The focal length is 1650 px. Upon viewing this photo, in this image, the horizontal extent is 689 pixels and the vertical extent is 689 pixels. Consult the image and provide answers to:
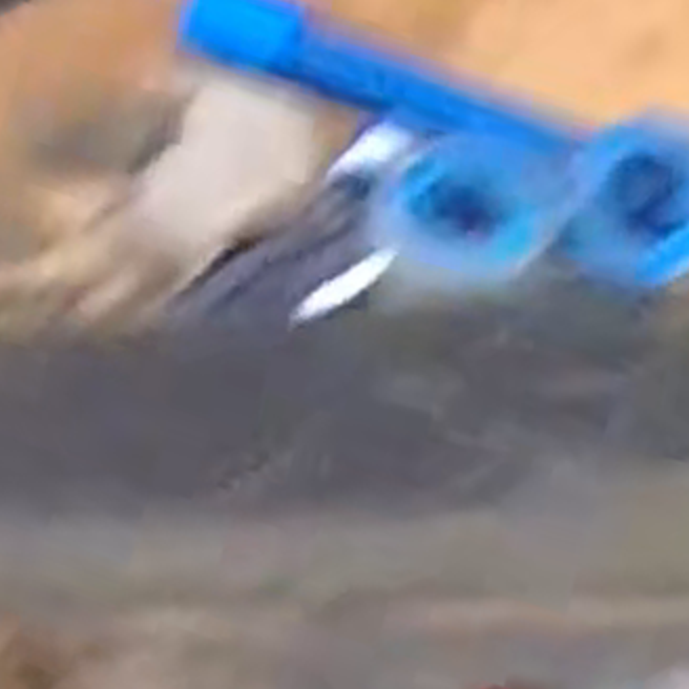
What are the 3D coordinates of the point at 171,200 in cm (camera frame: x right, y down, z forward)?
(-4.6, -3.8, 44.1)

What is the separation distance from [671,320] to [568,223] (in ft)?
0.18

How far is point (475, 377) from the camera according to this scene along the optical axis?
0.36m

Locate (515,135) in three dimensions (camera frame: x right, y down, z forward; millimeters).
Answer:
(45, -55, 441)

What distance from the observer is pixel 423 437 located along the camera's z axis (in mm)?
338

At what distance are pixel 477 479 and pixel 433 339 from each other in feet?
0.24

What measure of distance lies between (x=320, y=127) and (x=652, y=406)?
156 mm

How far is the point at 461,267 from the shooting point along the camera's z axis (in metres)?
0.42

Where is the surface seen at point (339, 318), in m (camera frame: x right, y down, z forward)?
(-0.001, -0.006, 0.415)

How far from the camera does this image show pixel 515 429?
33.9cm

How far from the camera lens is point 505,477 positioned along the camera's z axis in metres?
0.32

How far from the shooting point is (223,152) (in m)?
0.45

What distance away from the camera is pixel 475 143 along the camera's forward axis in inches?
17.30

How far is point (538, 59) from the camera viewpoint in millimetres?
505

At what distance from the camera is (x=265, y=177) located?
44.5 cm
